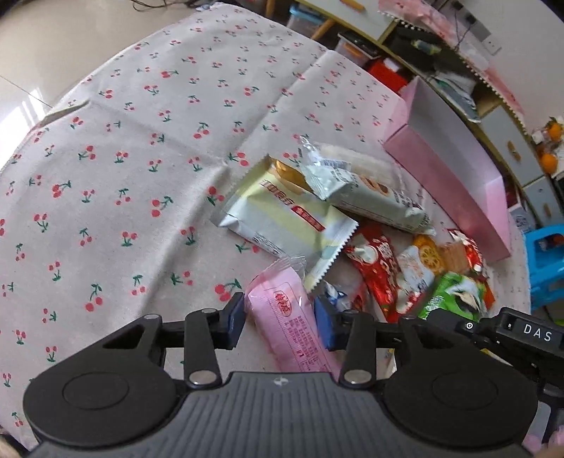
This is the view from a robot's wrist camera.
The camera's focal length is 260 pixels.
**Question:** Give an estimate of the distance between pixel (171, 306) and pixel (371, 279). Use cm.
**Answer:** 14.5 centimetres

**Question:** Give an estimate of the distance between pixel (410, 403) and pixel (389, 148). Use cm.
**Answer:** 28.6 centimetres

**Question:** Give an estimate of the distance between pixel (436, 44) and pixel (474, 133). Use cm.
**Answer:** 48.0 centimetres

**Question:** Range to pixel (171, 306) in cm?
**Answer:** 15.3 centimetres

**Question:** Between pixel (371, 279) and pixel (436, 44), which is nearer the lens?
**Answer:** Pixel (371, 279)

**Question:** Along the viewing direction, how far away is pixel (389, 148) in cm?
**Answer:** 27.4 centimetres

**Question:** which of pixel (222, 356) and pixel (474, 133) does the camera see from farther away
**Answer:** Pixel (474, 133)

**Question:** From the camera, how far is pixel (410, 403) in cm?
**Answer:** 4.6 centimetres

